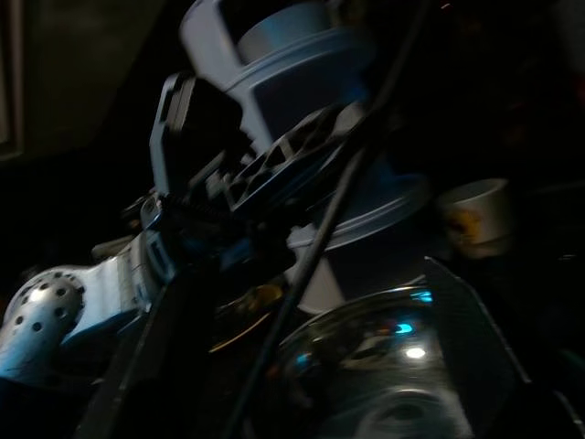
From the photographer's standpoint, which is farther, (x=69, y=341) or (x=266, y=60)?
(x=266, y=60)

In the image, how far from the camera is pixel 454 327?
0.087 meters

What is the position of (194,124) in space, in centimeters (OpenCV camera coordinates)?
(-5.5, -5.1, 21.2)

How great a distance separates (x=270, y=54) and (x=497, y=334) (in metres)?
0.413

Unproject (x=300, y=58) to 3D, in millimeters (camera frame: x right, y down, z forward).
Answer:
(12, -181, 429)

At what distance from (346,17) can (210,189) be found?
0.382 m

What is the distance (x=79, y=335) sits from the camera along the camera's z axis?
0.697 ft

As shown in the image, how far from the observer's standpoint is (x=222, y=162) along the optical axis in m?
0.179

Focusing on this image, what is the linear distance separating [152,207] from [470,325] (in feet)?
0.482

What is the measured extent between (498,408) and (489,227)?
0.429 meters

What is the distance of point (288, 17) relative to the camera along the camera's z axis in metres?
0.432

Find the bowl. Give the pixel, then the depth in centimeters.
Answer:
(384, 367), 26.7 centimeters

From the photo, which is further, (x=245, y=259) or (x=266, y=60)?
(x=266, y=60)

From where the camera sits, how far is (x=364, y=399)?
0.823 ft

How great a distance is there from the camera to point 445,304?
0.091 meters

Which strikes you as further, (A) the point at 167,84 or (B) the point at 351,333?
(B) the point at 351,333

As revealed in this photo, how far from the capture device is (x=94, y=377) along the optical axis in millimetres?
224

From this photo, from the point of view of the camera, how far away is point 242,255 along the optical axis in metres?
0.163
